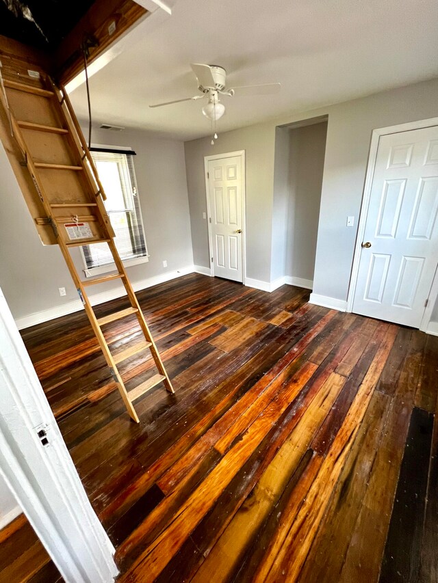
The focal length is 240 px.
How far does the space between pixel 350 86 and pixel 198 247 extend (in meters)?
3.30

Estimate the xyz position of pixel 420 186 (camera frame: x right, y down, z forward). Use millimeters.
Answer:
(2009, -1044, 2373)

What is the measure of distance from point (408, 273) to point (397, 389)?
54.6 inches

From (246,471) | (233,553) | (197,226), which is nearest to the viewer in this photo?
(233,553)

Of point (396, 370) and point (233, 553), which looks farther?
point (396, 370)

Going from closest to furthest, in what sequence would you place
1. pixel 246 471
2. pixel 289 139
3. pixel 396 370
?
1. pixel 246 471
2. pixel 396 370
3. pixel 289 139

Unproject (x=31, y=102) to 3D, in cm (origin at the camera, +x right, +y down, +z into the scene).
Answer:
(-116, -116, 147)

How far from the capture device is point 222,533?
1144 mm

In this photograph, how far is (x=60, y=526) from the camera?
0.76 meters

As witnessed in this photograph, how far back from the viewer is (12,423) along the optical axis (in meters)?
0.62

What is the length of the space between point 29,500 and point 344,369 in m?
2.24

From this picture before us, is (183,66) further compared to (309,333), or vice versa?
(309,333)

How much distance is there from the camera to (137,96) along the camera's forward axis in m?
2.24

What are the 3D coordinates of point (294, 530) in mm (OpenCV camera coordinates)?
(364, 1148, 1145)

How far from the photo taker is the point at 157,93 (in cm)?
221

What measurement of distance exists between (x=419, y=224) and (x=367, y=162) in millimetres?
859

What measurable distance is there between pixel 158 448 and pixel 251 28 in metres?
2.65

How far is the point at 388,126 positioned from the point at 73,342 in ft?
13.4

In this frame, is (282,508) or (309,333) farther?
(309,333)

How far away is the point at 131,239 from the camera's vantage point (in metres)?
3.95

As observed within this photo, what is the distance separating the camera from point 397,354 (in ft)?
7.64

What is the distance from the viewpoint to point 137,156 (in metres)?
3.71

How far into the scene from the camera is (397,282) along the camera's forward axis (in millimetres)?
2732
